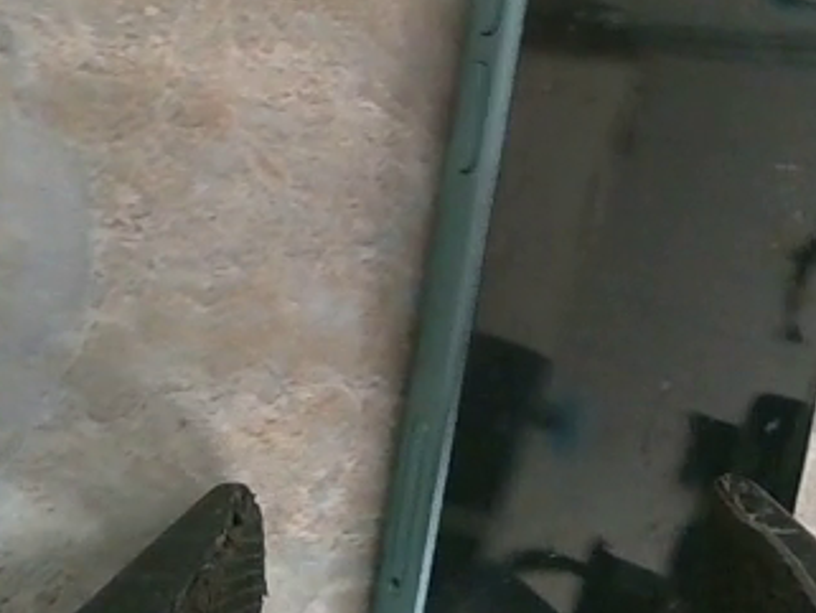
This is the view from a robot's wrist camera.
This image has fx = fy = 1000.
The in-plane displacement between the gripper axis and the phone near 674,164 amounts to one inch to the right and one inch up.
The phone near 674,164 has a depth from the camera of five inches.
